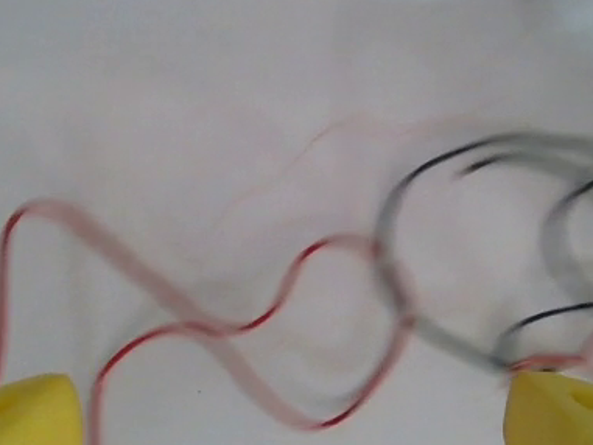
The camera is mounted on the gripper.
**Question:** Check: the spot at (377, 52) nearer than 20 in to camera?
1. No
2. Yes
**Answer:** 2

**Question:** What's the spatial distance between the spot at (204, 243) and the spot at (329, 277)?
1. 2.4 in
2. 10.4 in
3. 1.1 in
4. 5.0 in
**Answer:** 1

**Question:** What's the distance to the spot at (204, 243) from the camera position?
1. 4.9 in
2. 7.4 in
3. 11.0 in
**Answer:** 3

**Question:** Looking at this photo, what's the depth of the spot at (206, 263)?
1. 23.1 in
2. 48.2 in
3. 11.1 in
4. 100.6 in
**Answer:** 3

